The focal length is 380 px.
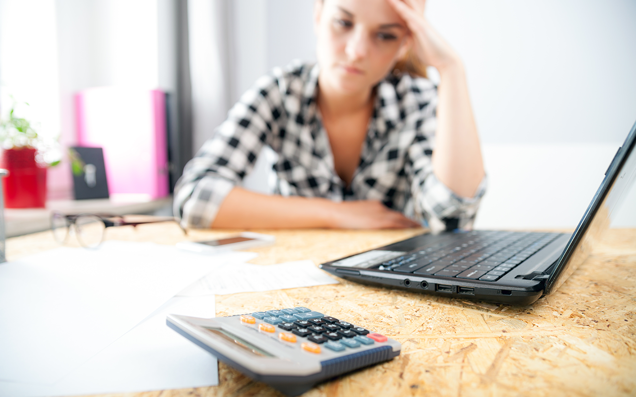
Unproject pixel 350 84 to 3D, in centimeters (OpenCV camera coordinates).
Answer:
(9, -31, 103)

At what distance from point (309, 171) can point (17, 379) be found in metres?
1.01

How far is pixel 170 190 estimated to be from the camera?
1.95 meters

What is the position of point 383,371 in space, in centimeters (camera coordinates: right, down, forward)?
(4, 11, 25)

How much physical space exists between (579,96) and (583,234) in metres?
2.17

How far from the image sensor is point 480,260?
46cm

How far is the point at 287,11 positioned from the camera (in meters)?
2.16

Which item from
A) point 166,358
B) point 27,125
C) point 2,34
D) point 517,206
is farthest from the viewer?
point 517,206

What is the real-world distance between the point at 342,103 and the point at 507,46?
1392 millimetres

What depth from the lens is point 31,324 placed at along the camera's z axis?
13.2 inches

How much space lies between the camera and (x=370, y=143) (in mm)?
1229

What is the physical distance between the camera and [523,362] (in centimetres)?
27

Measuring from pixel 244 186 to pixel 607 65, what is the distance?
6.77 feet

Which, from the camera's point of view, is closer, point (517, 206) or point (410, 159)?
point (410, 159)

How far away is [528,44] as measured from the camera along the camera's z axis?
81.6 inches

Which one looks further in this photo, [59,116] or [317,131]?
[59,116]

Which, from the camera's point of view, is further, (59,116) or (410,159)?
(59,116)

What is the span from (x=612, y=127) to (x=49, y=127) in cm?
273

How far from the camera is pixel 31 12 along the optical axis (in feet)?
4.79

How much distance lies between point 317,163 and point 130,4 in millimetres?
1438

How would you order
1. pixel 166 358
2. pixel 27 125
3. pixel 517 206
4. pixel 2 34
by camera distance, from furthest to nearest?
1. pixel 517 206
2. pixel 2 34
3. pixel 27 125
4. pixel 166 358

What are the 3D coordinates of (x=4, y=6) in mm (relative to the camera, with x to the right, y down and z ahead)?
(-1107, -679, 1353)

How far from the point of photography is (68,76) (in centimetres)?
168
